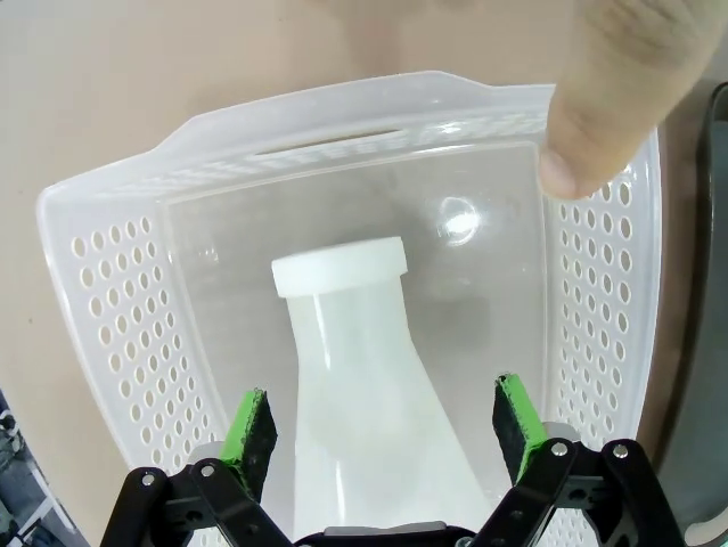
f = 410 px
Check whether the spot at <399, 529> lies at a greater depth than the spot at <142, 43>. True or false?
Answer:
False
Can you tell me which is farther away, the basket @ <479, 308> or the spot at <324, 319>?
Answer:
The basket @ <479, 308>
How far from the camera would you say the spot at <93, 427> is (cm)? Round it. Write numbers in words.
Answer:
Twenty-two centimetres
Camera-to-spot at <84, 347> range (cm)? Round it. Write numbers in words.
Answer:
Thirteen centimetres
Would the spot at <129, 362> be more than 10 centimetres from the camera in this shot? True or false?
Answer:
True
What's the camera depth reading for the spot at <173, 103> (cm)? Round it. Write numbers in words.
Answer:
Seventeen centimetres
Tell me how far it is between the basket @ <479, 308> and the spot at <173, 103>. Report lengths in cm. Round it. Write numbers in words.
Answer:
Eighteen centimetres
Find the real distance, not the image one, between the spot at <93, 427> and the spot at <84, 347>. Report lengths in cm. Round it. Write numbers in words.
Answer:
Fifteen centimetres
